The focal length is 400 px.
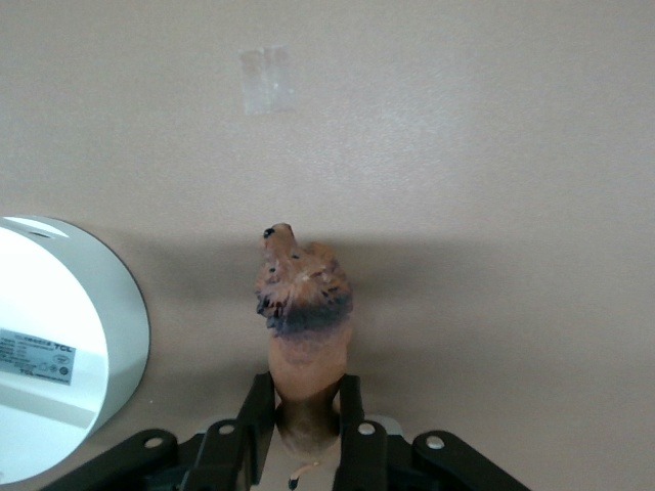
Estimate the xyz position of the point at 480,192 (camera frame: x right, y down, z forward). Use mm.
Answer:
(71, -27, 188)

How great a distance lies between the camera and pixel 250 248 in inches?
7.63

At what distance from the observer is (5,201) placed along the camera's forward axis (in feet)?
0.636

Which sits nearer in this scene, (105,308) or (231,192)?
(105,308)

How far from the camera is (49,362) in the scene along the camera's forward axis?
177 millimetres

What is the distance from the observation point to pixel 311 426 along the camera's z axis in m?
0.149

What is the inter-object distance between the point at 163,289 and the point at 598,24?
0.239 m

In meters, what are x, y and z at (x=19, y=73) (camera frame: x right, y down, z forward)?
(-0.147, -0.084, 0.186)

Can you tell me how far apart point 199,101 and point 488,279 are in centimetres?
16.3

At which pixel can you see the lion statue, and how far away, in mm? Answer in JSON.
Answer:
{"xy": [302, 328], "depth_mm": 127}

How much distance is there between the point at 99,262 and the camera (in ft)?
0.596

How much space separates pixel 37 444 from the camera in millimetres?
173

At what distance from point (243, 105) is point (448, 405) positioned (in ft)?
0.588

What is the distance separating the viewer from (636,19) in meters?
0.177

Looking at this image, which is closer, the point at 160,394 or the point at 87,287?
the point at 87,287

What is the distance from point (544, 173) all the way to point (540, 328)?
0.076 meters

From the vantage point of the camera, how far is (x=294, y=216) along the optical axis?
0.192 meters
